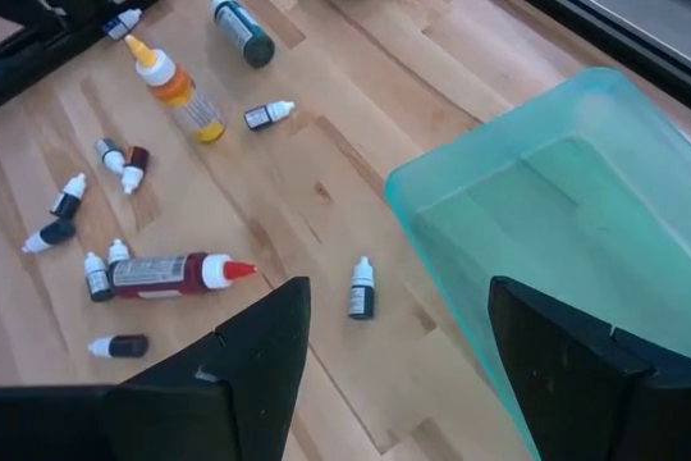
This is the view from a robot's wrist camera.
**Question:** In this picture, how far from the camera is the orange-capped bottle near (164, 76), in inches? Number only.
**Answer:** 13.4

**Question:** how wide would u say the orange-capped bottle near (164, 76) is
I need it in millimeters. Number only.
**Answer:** 33

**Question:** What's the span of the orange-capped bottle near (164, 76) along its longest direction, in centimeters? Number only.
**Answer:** 11.4

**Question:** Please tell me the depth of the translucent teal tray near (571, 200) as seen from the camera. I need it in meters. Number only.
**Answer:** 0.331

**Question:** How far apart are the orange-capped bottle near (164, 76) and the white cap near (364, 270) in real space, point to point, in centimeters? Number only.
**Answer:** 22.9

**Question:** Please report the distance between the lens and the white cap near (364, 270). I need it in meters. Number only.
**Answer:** 0.325

